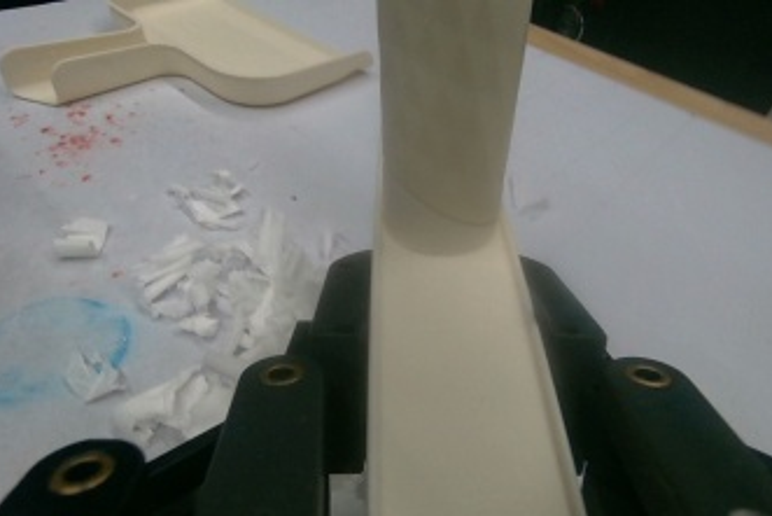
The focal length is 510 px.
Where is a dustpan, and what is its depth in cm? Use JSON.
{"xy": [208, 40], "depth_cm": 34.4}
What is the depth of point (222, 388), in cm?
16.8
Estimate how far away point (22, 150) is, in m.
0.243
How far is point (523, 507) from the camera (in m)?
0.063
